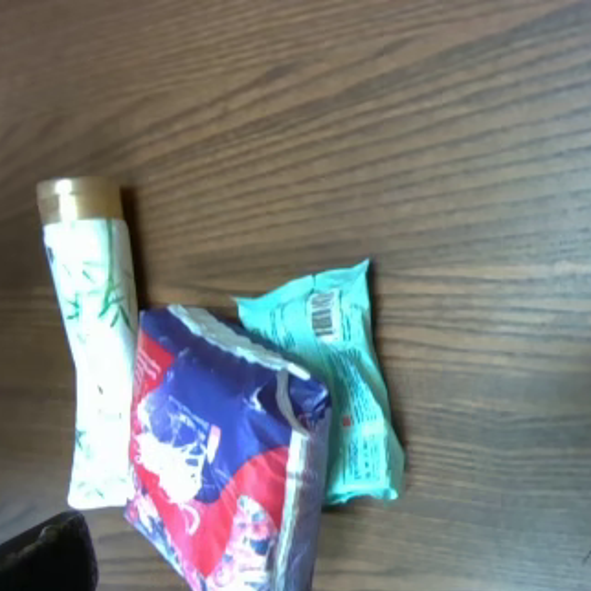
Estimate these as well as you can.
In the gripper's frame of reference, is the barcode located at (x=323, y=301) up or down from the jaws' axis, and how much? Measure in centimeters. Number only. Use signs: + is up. -4.5
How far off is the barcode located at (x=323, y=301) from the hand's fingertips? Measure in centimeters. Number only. 22.0
